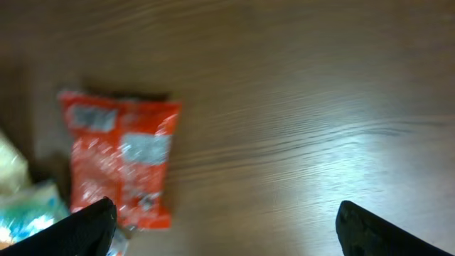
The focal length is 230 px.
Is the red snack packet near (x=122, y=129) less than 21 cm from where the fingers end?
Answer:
Yes.
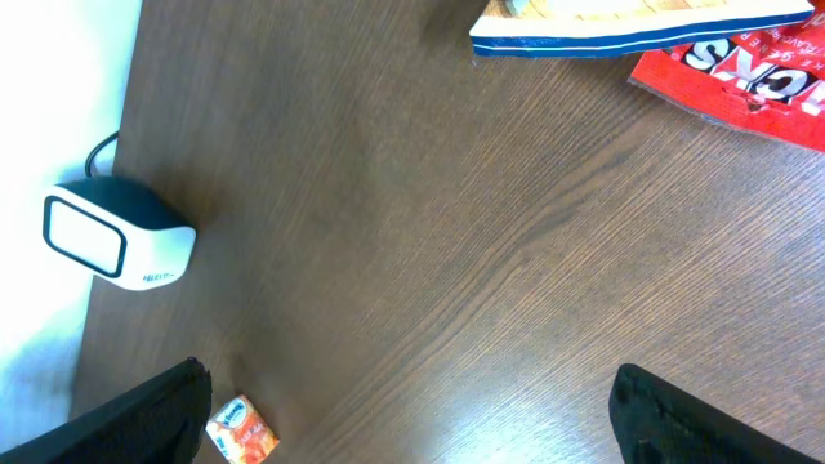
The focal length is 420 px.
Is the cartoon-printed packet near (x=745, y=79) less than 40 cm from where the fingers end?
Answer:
Yes.
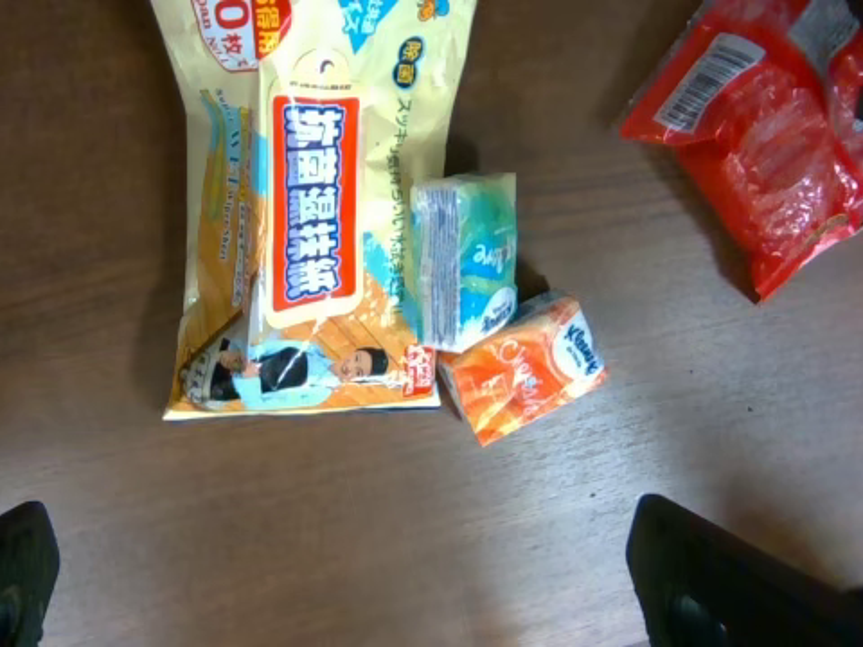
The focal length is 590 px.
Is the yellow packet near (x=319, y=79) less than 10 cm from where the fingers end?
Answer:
No.
